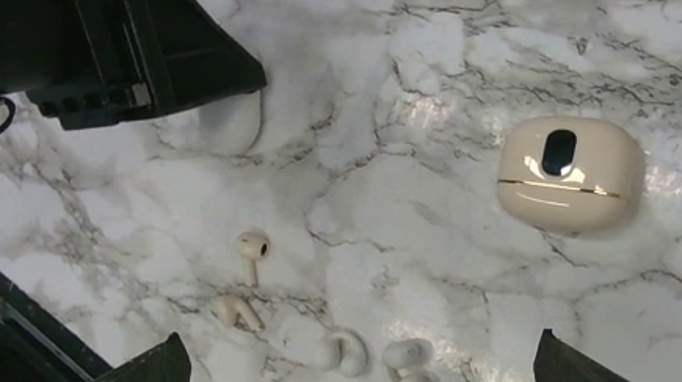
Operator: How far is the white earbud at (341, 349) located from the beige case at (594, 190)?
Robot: roughly 15.2 cm
